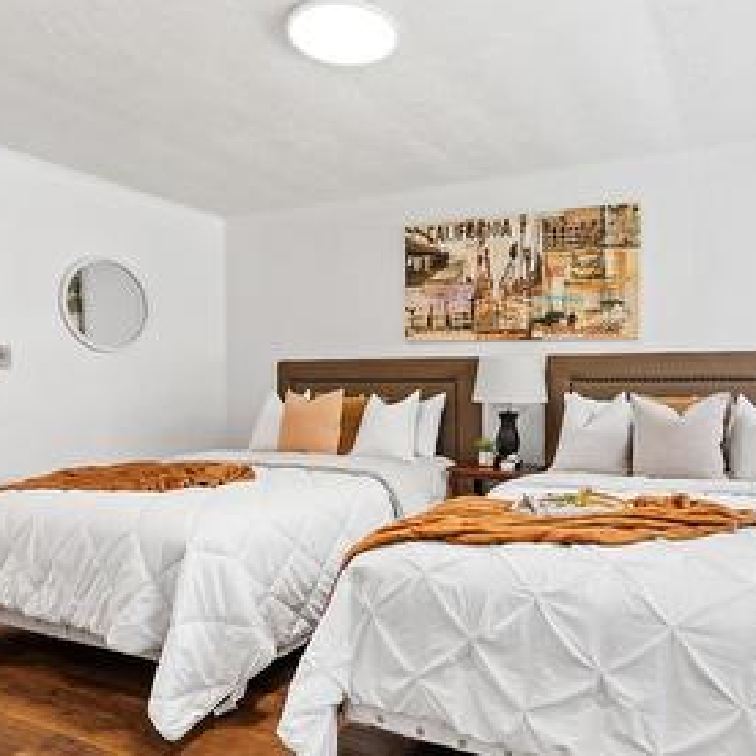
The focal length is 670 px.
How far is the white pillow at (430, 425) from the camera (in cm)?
407.0
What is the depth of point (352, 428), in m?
4.094
